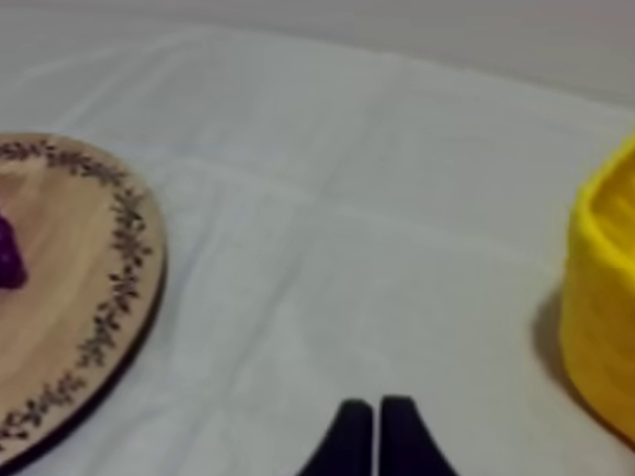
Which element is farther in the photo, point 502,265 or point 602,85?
point 602,85

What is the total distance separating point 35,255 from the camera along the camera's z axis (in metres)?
0.393

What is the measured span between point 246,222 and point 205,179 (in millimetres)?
55

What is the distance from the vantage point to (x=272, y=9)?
624mm

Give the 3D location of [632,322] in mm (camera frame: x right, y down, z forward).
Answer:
(136, 36, 267)

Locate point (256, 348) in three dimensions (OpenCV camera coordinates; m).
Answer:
(-0.032, 0.058, 0.351)

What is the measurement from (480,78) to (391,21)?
9.7 centimetres

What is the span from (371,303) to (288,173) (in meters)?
0.128

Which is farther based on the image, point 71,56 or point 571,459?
point 71,56

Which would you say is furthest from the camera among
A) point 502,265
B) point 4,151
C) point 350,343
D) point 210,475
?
point 4,151

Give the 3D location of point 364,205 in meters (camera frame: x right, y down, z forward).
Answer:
(0.031, -0.022, 0.442)

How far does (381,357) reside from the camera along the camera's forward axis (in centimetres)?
35.0

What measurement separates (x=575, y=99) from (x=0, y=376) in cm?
50.4

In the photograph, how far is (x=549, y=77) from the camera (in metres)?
0.577

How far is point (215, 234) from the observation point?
41.7 centimetres

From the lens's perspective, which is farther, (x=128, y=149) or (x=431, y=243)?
(x=128, y=149)

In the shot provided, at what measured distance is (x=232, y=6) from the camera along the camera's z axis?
63.3 centimetres

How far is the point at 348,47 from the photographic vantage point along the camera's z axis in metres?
0.611

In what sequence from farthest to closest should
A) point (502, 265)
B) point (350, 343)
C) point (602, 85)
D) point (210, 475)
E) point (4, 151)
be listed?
1. point (602, 85)
2. point (4, 151)
3. point (502, 265)
4. point (350, 343)
5. point (210, 475)

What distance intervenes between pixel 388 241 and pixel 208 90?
0.224 m

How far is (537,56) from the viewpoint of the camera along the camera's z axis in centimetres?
57.2

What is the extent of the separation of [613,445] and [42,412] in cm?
28.6

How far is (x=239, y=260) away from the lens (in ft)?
1.314
